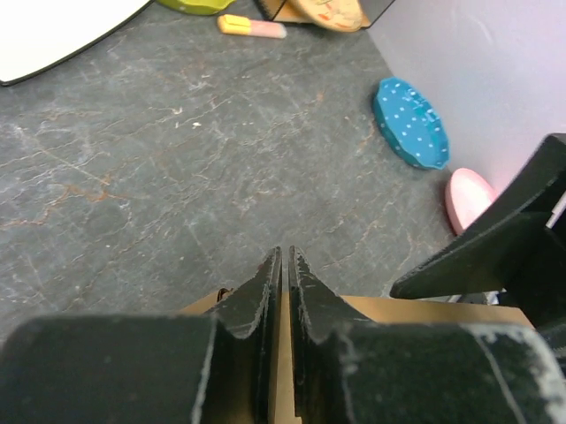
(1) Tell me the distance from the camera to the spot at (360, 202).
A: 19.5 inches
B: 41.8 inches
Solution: A: 19.5 inches
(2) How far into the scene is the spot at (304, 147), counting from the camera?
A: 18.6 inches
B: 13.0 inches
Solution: A: 18.6 inches
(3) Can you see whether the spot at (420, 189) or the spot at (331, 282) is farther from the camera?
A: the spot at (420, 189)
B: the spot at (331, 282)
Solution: A: the spot at (420, 189)
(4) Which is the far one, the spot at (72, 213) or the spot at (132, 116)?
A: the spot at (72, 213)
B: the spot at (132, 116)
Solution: B: the spot at (132, 116)
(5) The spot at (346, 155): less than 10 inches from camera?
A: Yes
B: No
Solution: B: No
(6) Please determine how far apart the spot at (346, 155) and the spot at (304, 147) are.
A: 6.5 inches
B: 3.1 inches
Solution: B: 3.1 inches
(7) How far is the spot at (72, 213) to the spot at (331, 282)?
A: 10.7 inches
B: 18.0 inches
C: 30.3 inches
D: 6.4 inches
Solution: A: 10.7 inches
